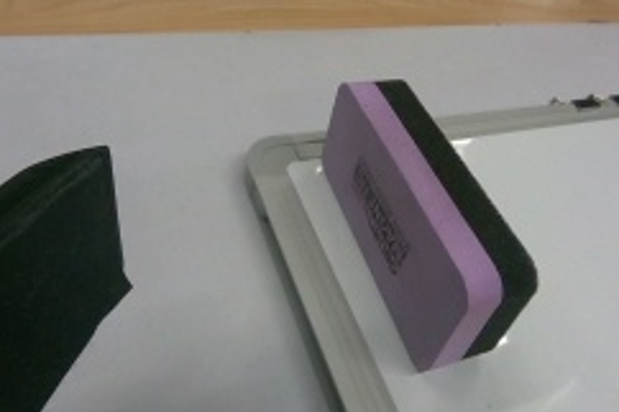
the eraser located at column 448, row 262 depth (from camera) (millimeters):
168
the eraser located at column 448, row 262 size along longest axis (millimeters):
108
